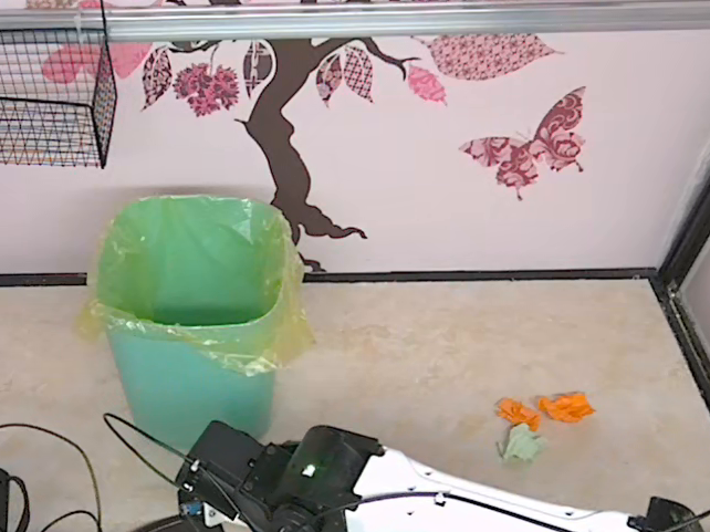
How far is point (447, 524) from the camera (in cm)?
52.2
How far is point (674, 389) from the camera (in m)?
1.11
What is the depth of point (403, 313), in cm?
119.3
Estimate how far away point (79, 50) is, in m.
0.94
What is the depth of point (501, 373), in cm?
111.7
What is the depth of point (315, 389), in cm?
111.0
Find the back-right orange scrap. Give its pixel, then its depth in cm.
(572, 406), 107.8 cm
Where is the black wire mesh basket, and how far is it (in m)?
(31, 96), 0.814 m
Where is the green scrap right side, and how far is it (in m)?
(522, 444), 1.030 m
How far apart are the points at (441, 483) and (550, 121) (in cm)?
73.7
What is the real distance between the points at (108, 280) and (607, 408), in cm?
68.0
